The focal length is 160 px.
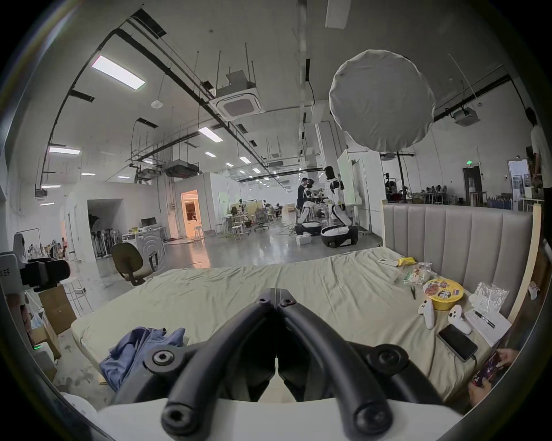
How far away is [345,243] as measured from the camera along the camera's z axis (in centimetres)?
290.8

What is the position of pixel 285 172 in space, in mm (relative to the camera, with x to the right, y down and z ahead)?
(494, -2441, 8072)

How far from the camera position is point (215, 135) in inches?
177.00

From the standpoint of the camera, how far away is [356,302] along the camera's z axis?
585 mm

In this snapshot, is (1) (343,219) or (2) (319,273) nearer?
(2) (319,273)

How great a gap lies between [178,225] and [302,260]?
7054 mm

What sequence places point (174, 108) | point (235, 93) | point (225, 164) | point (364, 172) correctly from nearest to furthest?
point (235, 93) → point (364, 172) → point (174, 108) → point (225, 164)

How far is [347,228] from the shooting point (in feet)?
9.523

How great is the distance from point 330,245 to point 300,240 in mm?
792

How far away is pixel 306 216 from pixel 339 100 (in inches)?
140.93

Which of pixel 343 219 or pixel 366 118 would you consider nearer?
pixel 366 118

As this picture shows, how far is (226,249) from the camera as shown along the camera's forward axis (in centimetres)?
430.3

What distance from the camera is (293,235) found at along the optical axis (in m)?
4.864

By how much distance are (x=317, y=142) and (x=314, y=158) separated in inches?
36.62

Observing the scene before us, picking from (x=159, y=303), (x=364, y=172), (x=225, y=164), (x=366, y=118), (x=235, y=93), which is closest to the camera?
(x=159, y=303)

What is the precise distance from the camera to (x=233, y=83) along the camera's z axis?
3930 mm

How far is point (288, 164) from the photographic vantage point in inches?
326.52

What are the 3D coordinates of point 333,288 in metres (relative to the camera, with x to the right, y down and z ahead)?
(0.287, 0.343, 0.744)

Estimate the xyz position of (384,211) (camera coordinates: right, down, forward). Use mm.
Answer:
(854, -75, 1110)

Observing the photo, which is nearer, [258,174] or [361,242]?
[361,242]

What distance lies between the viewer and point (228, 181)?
8149mm

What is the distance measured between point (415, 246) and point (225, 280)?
123.7 centimetres

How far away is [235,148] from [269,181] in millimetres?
2576
